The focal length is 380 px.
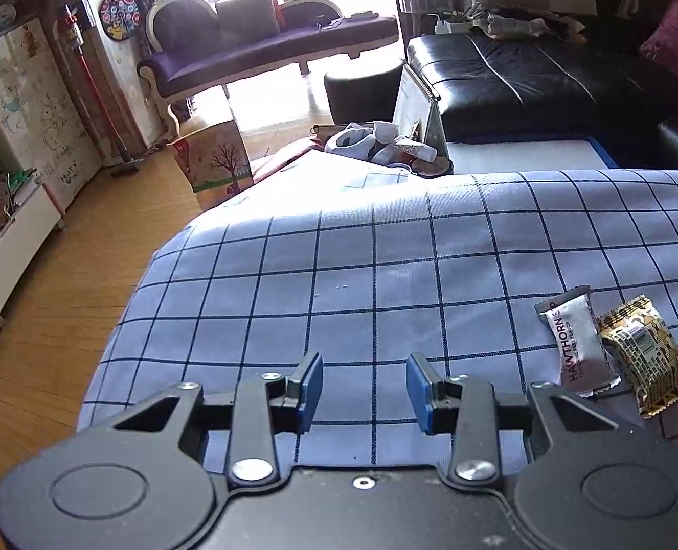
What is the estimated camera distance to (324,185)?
1.535 ft

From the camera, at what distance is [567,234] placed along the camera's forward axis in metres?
0.237

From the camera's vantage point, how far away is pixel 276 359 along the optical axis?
0.228 m

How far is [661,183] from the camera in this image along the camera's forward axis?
24.8 centimetres

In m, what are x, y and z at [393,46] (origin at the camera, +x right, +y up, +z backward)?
(0.312, 1.406, -2.030)

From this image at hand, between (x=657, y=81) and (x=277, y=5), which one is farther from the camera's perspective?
(x=277, y=5)

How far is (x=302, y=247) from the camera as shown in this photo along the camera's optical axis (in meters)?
0.281

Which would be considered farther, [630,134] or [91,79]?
[91,79]

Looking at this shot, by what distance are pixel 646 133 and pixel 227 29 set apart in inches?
95.33

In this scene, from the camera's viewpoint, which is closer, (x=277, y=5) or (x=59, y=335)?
(x=59, y=335)

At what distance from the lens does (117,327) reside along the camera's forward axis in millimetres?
277

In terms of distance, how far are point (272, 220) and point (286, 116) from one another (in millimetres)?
2066

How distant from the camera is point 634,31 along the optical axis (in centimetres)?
118.3

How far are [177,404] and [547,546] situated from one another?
3.22 inches

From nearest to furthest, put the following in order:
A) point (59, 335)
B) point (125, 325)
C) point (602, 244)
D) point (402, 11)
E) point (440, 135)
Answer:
point (602, 244)
point (125, 325)
point (440, 135)
point (59, 335)
point (402, 11)

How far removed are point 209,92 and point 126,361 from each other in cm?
288.5

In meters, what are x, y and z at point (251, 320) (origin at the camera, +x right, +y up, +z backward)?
(-0.058, -0.030, -0.251)

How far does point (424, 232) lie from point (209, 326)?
6.46 inches

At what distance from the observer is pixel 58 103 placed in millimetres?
1760

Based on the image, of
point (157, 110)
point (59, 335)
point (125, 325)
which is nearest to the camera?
point (125, 325)

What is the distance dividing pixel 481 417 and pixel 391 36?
8.001 ft

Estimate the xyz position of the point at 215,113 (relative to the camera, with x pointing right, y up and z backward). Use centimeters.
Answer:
(-91.3, 116.1, -250.2)

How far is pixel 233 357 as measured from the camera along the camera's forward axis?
0.235m
